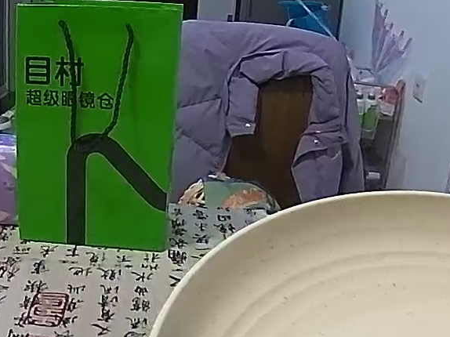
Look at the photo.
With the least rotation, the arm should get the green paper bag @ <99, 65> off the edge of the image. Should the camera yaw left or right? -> right
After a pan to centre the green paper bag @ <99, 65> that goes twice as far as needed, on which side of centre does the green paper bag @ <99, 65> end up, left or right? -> right
